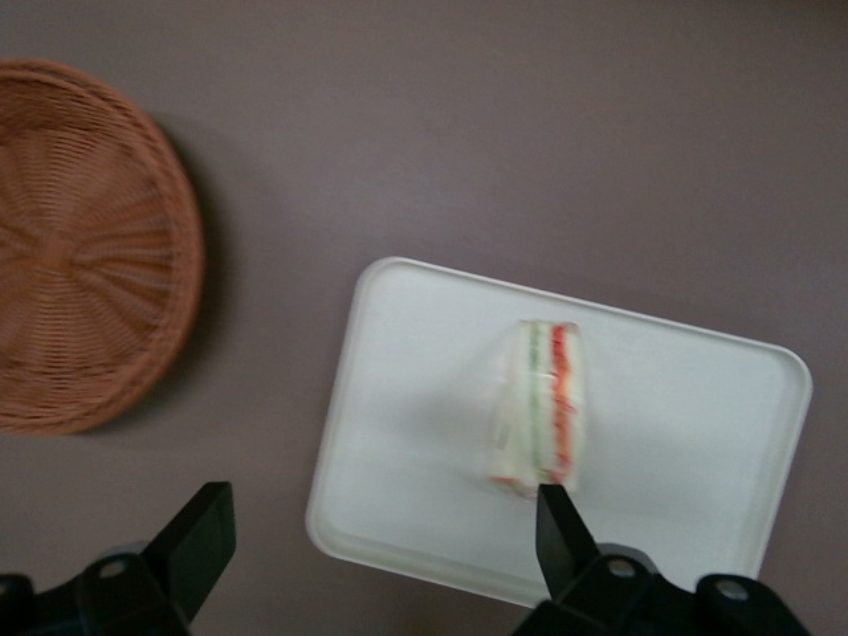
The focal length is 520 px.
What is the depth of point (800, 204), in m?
0.41
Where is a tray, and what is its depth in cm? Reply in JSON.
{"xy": [689, 437], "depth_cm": 43.0}
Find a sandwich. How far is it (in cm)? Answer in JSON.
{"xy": [537, 404], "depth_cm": 37.4}
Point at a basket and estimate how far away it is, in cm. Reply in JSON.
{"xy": [80, 245], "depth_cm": 43.6}
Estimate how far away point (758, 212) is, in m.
0.42
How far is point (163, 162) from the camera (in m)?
0.39
